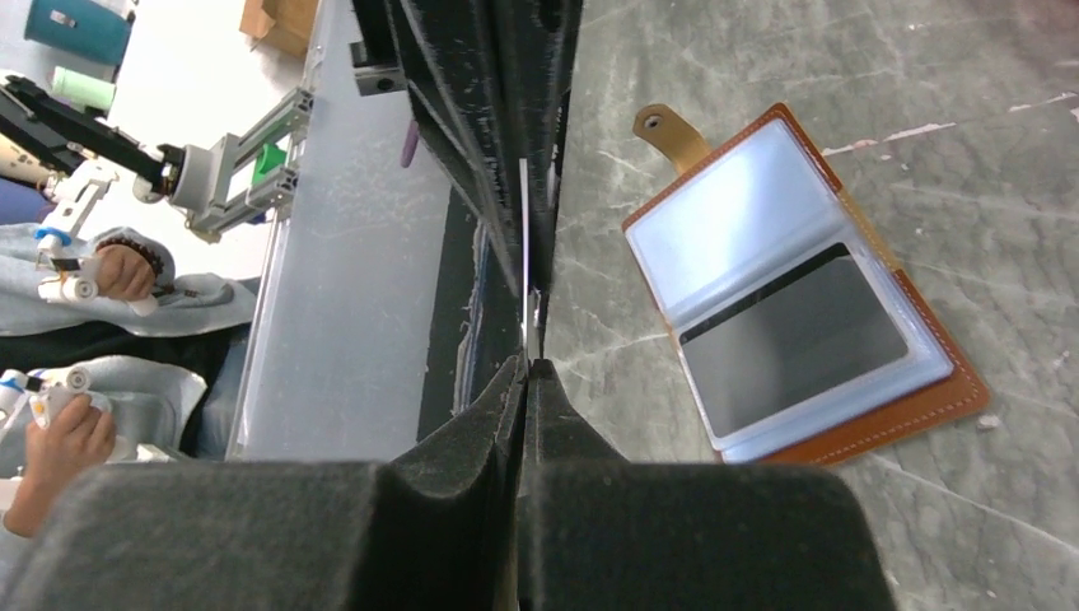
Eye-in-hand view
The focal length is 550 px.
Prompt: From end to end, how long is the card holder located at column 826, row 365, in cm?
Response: approx. 15.5 cm

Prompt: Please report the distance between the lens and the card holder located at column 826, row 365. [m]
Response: approx. 0.221 m

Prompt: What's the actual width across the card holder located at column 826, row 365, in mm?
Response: approx. 99 mm

